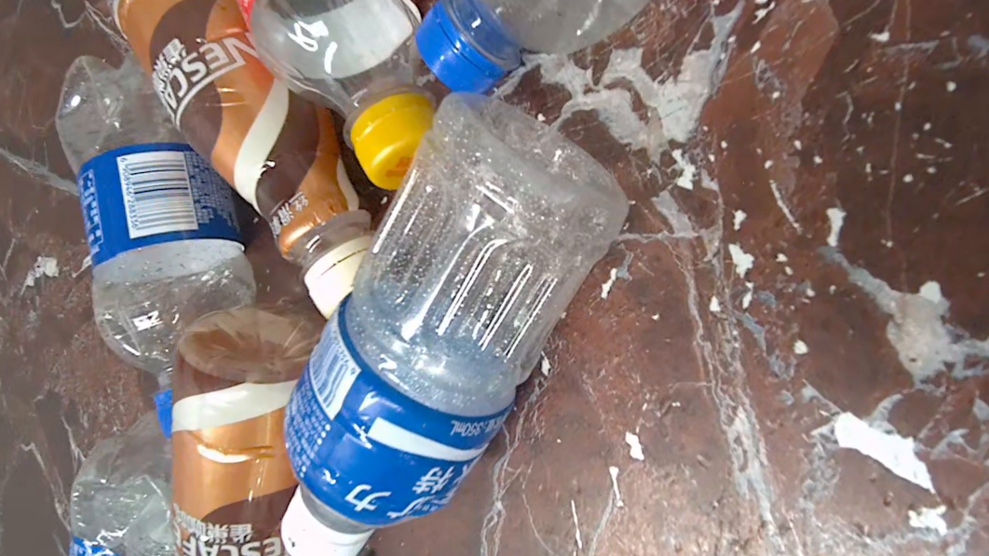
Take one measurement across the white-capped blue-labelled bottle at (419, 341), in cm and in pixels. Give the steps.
Real size ~ 5.6 cm
Edges: (344, 302), (515, 391)
Size in pixels = sqrt((515 - 344)**2 + (391 - 302)**2) = 193 px
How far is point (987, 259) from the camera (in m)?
0.160
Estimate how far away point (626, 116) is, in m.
0.209
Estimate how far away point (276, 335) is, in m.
0.235
